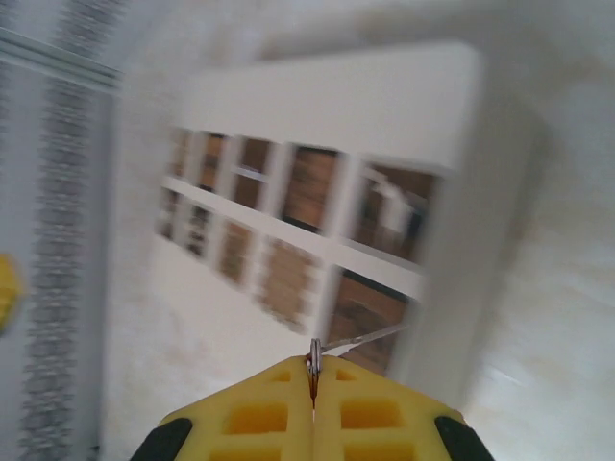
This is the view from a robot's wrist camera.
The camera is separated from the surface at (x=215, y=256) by 241 millimetres.
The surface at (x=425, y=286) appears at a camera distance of 137 millimetres.
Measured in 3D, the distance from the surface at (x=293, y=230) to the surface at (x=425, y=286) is 73 millimetres.
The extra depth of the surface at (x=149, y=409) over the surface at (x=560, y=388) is 329 millimetres.
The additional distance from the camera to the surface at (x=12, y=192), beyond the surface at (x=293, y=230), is 478 millimetres.
